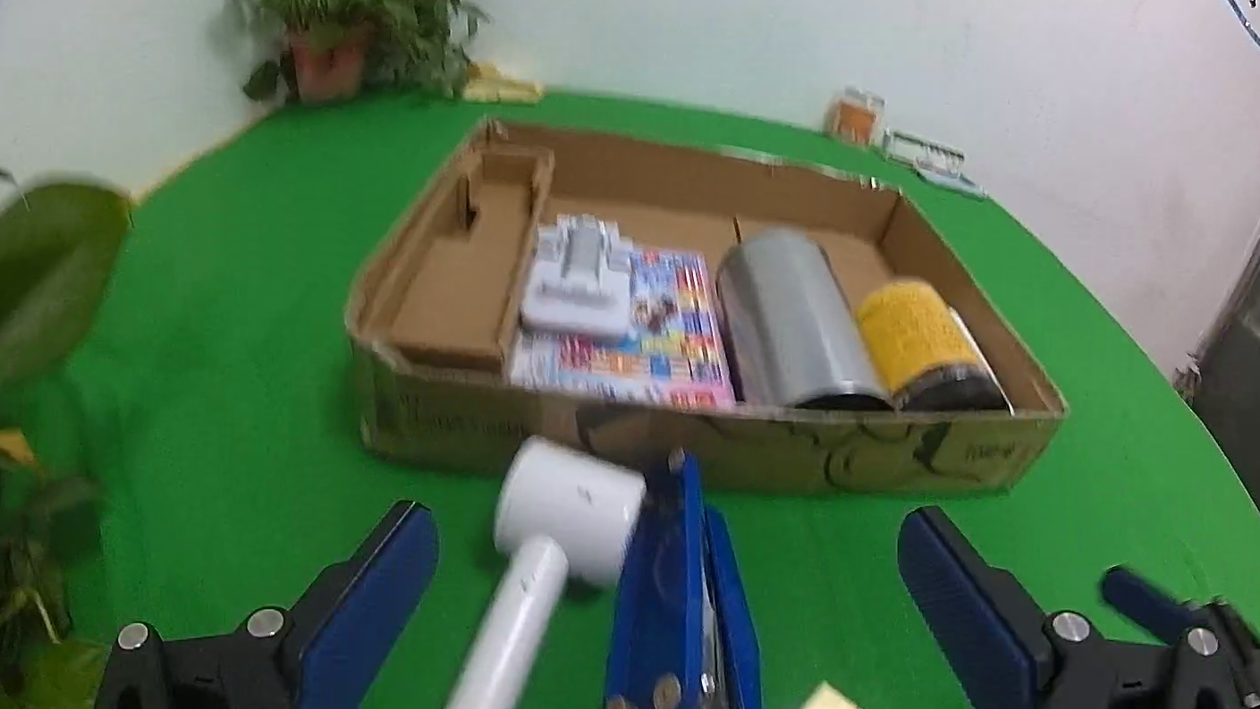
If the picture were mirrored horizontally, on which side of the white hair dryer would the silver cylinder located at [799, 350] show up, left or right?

Left.

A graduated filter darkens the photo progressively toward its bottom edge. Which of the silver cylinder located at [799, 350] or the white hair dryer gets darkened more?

The white hair dryer.

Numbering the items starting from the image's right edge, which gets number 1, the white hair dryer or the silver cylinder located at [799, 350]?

The silver cylinder.

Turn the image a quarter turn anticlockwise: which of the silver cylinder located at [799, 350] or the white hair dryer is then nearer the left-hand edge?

The silver cylinder.

